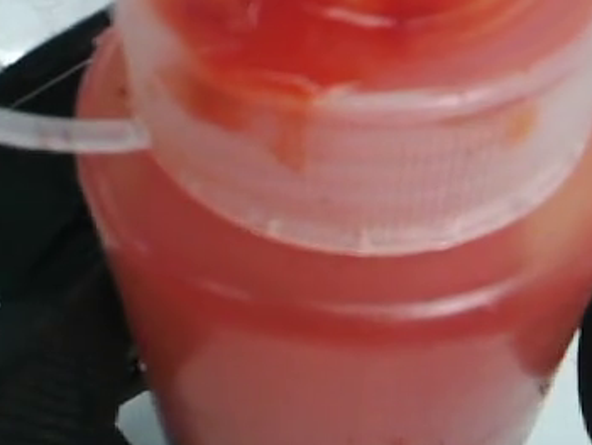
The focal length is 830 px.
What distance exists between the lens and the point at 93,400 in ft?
0.370

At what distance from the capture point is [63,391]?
10.3cm

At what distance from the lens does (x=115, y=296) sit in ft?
0.391

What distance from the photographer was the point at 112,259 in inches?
4.13

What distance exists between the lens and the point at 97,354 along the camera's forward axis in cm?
11.3

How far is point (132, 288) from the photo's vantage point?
0.104 m

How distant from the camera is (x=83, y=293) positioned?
107 millimetres

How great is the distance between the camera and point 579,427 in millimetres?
265
